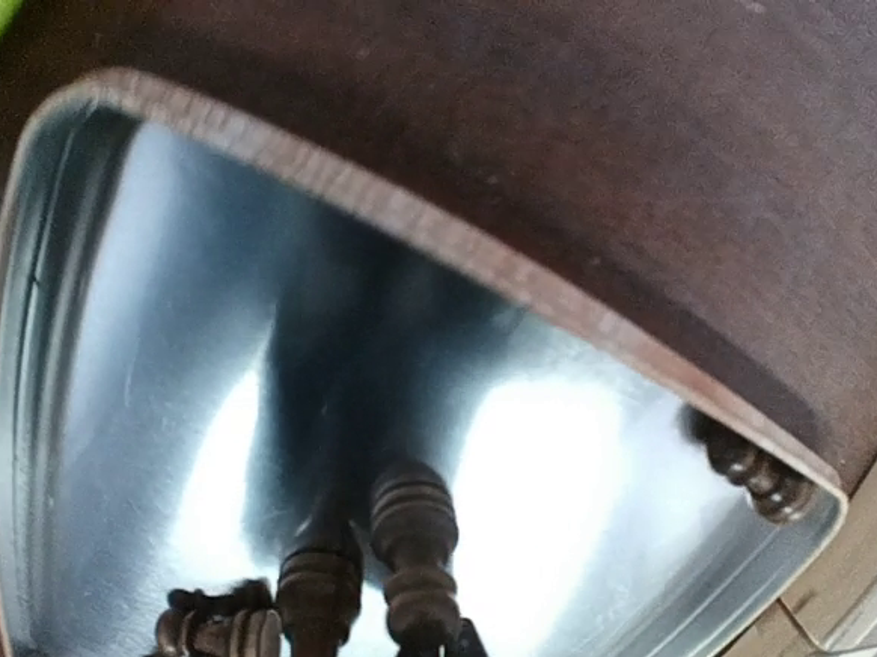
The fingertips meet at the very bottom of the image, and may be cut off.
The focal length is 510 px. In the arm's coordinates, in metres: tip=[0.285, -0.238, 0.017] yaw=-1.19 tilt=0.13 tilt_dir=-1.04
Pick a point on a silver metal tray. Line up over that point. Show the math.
Silver metal tray: pixel (210, 345)
Where the gripper would land: (436, 603)
Error right in the picture: about -0.035 m
Error up in the picture: about 0.061 m
Picture right, in the arm's axes = (cos(yaw), sin(yaw)) = (cos(-1.19), sin(-1.19)) = (0.372, -0.928)
Picture up, in the arm's axes = (-sin(yaw), cos(yaw)) = (0.928, 0.372)
Move = error right * picture right + error up * picture up = -0.035 * (0.372, -0.928) + 0.061 * (0.928, 0.372) = (0.044, 0.055) m
New position = tip + move = (0.285, -0.238) + (0.044, 0.055) = (0.329, -0.183) m
Distance to move = sqrt(0.044^2 + 0.055^2) = 0.070 m
Already lined up (within 0.02 m)? 0.070 >= 0.02, so no
